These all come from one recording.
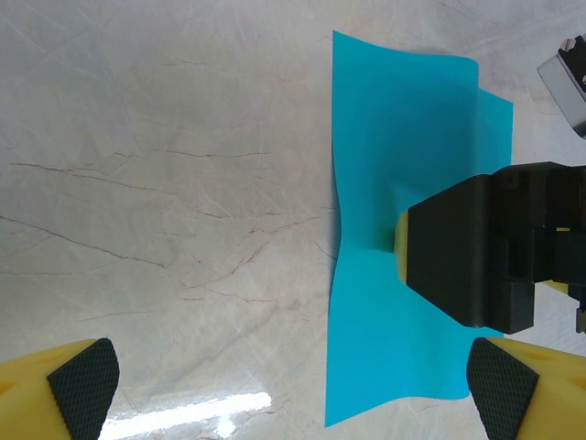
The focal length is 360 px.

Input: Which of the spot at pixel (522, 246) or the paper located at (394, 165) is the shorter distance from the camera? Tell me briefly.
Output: Should be the spot at pixel (522, 246).
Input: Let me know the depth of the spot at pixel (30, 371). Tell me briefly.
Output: Roughly 72 millimetres.
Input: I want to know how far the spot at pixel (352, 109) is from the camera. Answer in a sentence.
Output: That's 181 millimetres.
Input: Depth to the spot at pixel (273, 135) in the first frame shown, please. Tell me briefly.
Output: About 156 millimetres.
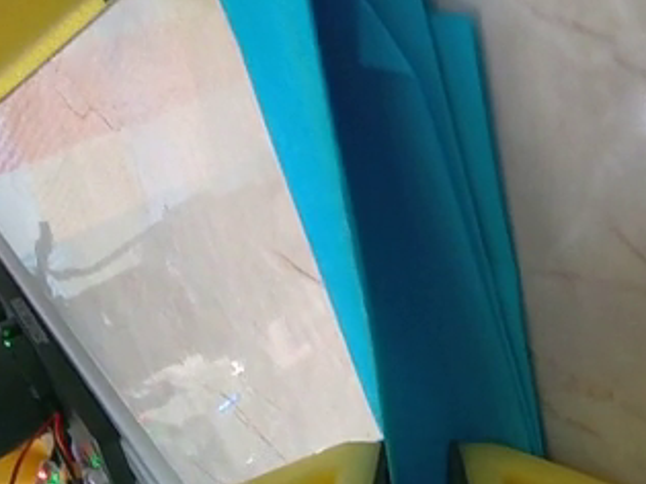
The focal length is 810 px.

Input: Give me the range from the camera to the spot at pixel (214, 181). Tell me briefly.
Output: 137 millimetres from the camera.
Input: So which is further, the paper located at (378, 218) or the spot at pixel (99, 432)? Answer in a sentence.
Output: The spot at pixel (99, 432) is farther.
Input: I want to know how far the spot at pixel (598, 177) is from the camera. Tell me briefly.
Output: 63 millimetres from the camera.
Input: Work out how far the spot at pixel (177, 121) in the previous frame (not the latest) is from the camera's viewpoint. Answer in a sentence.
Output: I'd estimate 132 millimetres.
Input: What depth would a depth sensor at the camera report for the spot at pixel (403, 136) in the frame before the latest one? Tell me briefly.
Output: Roughly 204 millimetres.
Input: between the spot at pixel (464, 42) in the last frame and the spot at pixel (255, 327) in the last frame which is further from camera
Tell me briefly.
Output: Farther: the spot at pixel (255, 327) in the last frame
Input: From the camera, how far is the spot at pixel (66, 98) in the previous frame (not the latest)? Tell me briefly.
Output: 112 millimetres.
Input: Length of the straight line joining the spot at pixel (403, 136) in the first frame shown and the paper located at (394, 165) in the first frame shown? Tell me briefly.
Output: Estimated: 19 millimetres.
